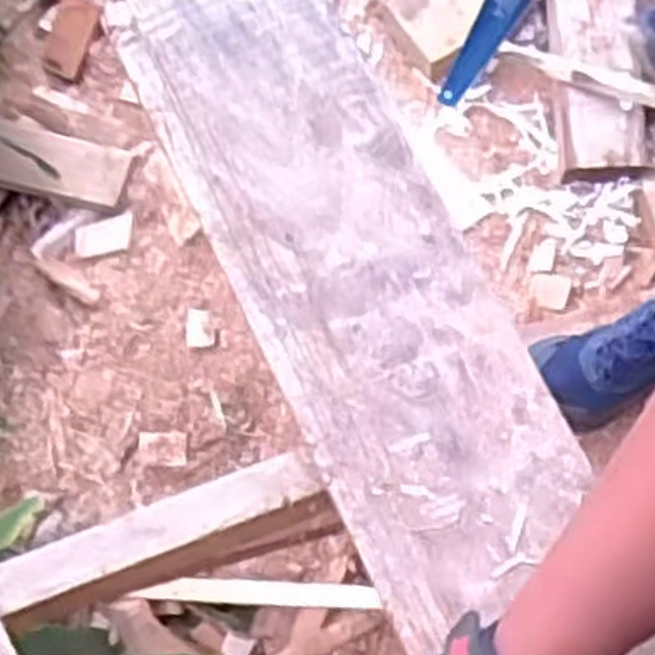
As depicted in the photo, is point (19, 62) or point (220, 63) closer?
point (220, 63)

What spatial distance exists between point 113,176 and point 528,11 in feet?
2.08

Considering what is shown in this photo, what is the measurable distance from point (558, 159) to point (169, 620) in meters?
0.80

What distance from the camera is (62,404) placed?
1.48 m

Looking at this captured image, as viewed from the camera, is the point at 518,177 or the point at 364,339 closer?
the point at 364,339

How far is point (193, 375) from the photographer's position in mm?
1446

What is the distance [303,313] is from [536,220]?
30.49 inches

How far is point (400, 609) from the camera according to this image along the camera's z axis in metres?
0.65

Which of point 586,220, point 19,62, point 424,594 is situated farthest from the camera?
point 19,62

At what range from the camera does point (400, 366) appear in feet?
2.30

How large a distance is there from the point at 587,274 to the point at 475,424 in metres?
0.75

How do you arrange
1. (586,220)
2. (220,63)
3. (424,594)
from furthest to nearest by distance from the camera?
(586,220), (220,63), (424,594)

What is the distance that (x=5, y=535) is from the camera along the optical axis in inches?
50.45

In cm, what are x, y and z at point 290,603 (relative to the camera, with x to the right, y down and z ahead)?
(-4.5, 33.7, 132.0)

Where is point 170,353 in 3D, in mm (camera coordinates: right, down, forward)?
(-205, 35, 1461)

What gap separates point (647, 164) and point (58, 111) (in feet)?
2.87

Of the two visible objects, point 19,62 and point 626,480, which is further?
point 19,62

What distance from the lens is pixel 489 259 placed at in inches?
56.11

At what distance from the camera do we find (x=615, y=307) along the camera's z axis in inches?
52.27

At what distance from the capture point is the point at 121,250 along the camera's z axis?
156.1cm

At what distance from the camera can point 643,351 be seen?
1.16 meters

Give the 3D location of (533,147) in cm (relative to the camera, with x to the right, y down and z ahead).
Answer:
(28.2, -24.6, 148.3)

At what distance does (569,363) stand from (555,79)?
0.44 meters
